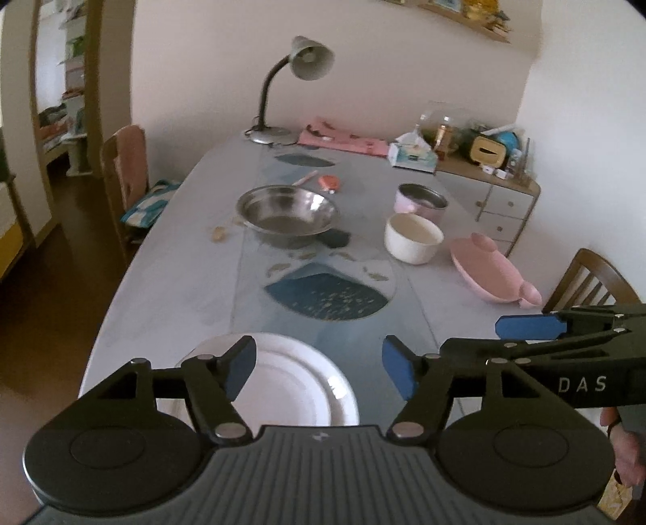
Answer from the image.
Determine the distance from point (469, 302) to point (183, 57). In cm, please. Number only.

133.9

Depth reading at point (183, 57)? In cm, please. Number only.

93.7

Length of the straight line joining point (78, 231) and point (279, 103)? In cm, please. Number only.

165.4

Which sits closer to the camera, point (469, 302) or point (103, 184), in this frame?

point (469, 302)

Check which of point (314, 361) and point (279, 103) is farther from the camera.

point (279, 103)

